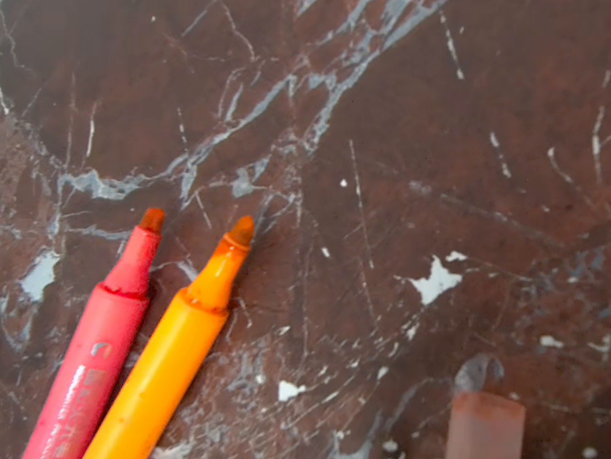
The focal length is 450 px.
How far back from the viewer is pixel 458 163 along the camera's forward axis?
109 millimetres

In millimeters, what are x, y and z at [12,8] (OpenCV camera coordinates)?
(-130, -96, 247)

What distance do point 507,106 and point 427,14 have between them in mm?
36

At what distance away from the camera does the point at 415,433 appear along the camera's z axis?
0.105 meters

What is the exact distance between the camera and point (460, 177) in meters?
0.108

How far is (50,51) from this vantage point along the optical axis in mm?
223

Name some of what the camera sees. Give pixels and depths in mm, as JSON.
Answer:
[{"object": "red pen", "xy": [78, 405], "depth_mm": 158}, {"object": "orange pen", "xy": [141, 411], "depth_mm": 142}]

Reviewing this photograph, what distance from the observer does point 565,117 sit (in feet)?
0.312

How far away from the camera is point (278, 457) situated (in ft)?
0.413

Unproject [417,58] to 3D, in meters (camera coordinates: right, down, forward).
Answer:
(0.031, -0.044, 0.120)

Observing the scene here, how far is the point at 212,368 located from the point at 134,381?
2.0cm

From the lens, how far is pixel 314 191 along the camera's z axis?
0.437ft

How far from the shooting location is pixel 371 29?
0.429 feet

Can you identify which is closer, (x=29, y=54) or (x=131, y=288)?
(x=131, y=288)

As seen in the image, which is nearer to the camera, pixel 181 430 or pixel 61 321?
pixel 181 430

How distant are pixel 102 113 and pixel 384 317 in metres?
0.139

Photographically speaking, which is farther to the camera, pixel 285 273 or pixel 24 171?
pixel 24 171

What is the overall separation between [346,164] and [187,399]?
0.267ft
